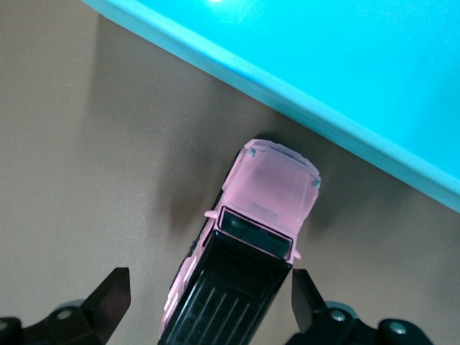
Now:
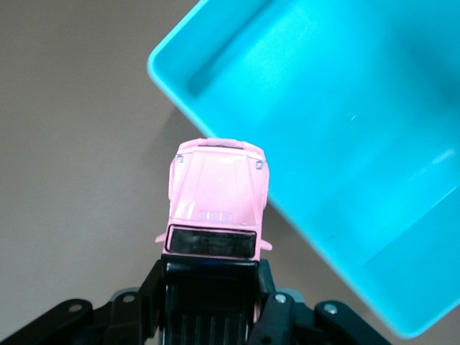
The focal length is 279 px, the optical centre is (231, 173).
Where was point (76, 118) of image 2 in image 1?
out of view
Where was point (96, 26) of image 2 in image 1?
out of view
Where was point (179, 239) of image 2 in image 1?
moved
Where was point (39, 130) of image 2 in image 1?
out of view
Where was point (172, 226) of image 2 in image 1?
moved
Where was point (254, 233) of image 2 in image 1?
moved
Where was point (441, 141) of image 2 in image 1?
out of view
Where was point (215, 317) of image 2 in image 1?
moved
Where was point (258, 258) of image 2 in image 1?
moved
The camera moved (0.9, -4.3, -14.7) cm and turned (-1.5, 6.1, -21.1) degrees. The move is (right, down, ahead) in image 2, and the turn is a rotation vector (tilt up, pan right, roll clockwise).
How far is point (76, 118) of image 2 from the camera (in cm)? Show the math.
Same point in image 1: out of view, so can't triangulate
Depth ≈ 30.0 cm
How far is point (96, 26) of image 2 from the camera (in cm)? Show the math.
Same point in image 1: out of view, so can't triangulate
Depth ≈ 28.4 cm
